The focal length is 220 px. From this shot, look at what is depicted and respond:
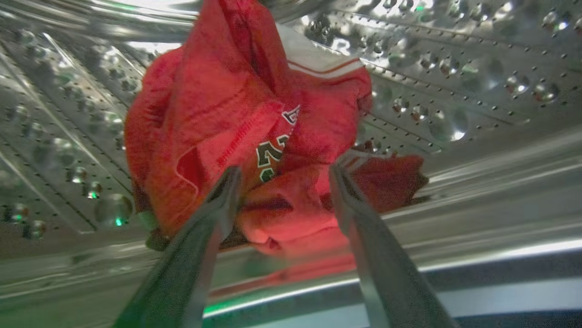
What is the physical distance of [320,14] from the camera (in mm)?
281

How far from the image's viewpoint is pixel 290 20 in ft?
0.926
